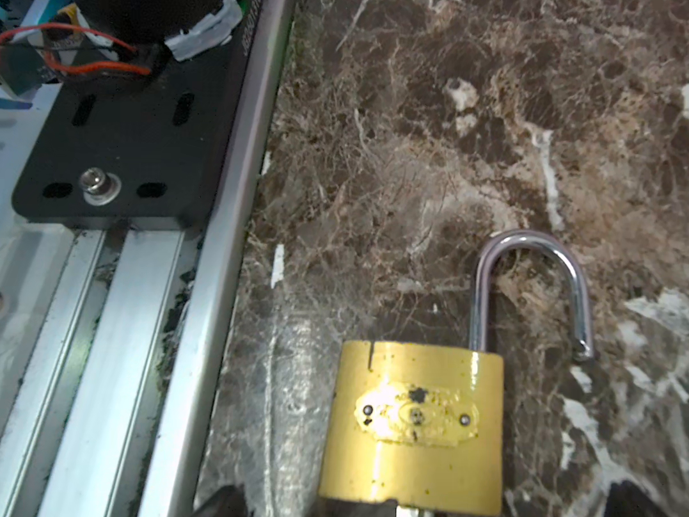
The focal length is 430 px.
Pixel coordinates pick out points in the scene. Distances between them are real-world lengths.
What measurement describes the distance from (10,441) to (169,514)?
5.6cm

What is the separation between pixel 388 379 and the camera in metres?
0.12

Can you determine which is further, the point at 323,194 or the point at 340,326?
the point at 323,194

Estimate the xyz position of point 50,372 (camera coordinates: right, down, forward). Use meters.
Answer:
(-0.092, 0.034, 0.158)

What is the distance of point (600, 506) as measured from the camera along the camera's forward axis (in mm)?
107

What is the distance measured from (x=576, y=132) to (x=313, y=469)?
14.6 cm

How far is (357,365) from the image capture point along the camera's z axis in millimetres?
121

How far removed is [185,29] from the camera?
0.18 metres

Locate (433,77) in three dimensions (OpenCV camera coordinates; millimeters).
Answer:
(39, -72, 180)

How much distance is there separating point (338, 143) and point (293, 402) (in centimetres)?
9.3

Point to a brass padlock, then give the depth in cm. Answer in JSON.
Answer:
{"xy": [411, 421], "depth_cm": 11.0}

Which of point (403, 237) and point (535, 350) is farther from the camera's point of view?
point (403, 237)

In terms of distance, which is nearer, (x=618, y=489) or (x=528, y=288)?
(x=618, y=489)

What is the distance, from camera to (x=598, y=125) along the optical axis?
0.507 feet

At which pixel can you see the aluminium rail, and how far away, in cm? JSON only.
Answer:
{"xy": [185, 342], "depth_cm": 15.4}

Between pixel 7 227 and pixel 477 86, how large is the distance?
0.19 m

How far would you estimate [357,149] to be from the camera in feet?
0.57

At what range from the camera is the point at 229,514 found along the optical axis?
0.10 meters

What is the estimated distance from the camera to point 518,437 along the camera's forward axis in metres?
0.12
